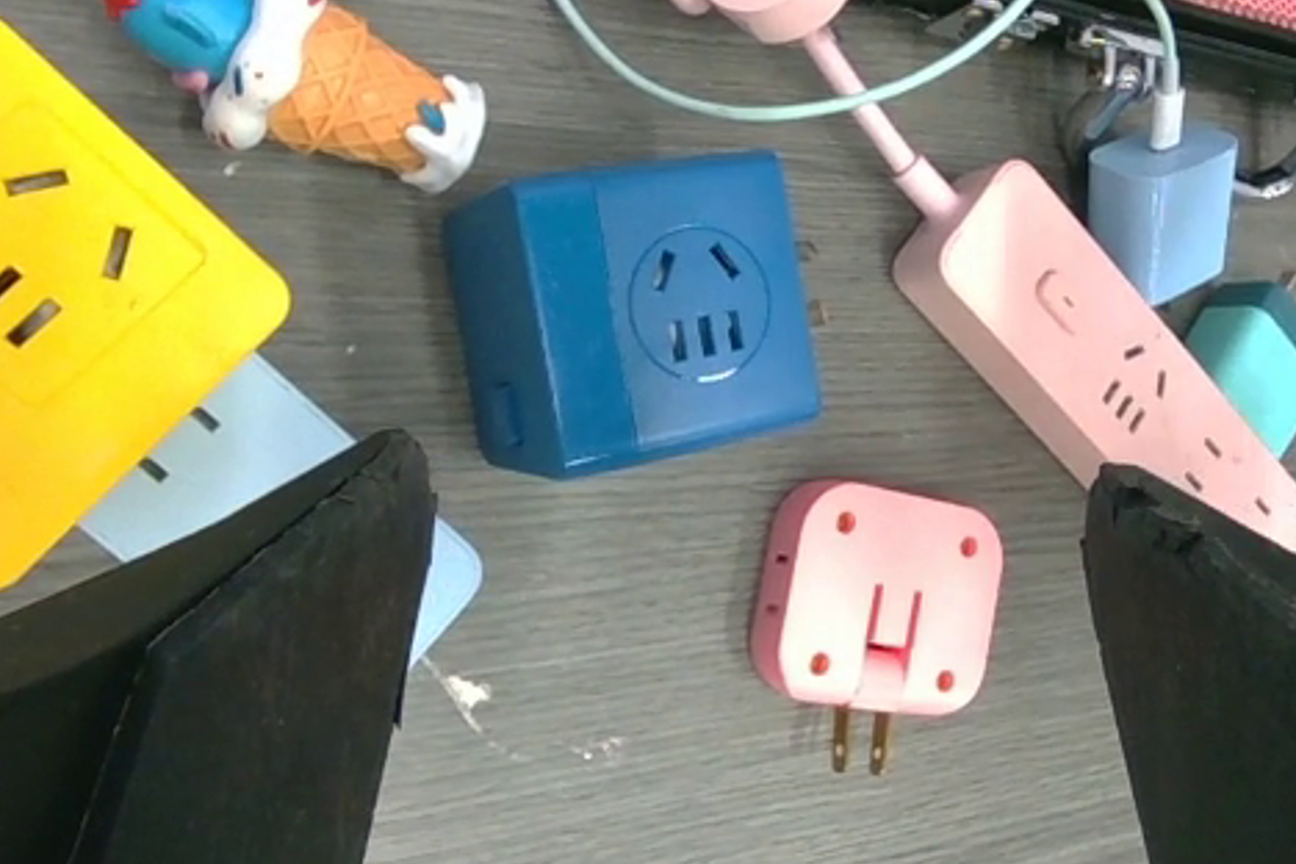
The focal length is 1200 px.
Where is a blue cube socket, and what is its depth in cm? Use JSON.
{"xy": [630, 311], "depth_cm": 23.4}
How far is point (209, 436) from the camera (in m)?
0.23
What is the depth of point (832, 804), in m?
0.32
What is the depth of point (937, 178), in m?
0.32
